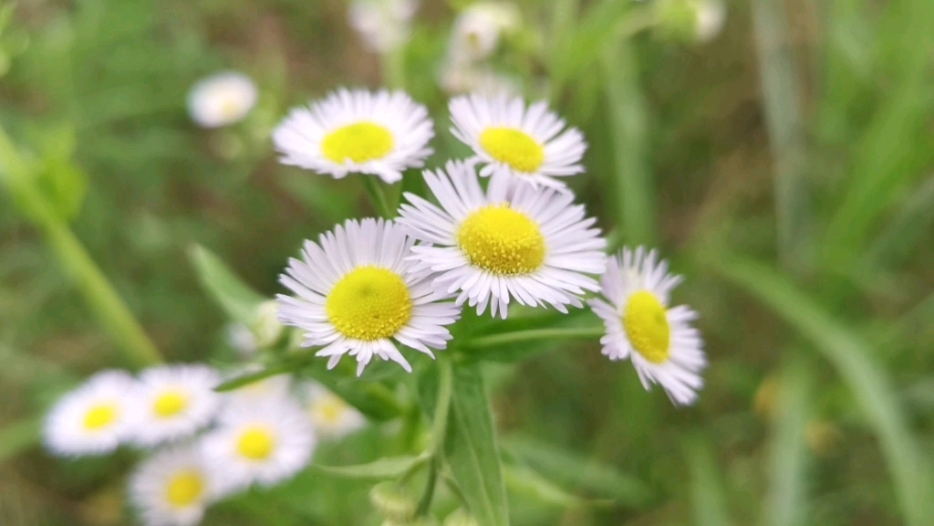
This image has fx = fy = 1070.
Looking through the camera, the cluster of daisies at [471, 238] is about 3 in away.
